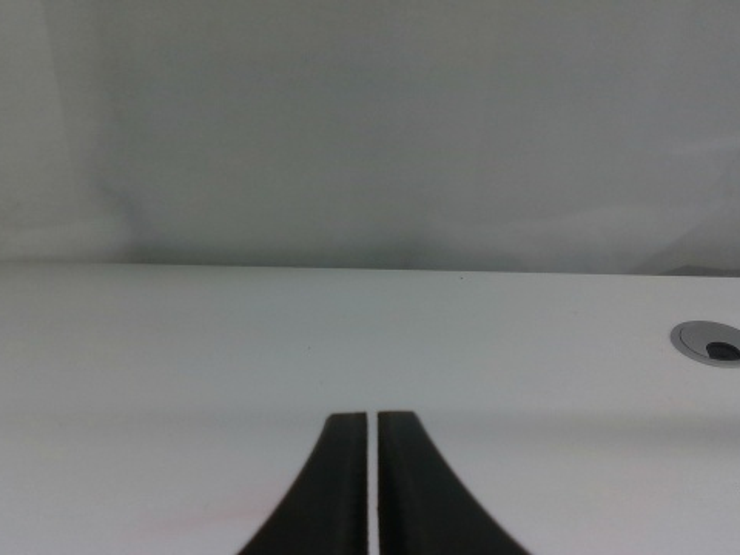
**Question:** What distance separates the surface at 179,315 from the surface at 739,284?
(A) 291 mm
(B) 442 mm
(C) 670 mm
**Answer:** (B) 442 mm

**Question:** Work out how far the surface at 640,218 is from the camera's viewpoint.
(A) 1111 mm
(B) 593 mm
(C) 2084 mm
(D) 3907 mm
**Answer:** (B) 593 mm

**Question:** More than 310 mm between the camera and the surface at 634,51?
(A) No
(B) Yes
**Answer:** (B) Yes

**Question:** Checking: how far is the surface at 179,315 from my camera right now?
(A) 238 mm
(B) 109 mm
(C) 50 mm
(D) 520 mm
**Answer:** (D) 520 mm

